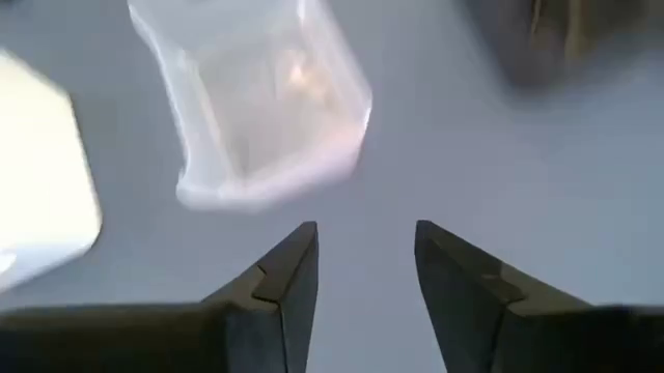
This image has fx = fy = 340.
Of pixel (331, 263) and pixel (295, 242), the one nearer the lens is pixel (295, 242).
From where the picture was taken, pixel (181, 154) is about 0.32 meters away.
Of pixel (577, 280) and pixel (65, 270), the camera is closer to pixel (577, 280).
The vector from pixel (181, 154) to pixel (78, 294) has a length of 0.15 meters.
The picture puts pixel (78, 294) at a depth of 0.30 meters.
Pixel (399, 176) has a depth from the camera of 0.29 meters.
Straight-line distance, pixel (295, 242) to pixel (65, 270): 0.32 meters.
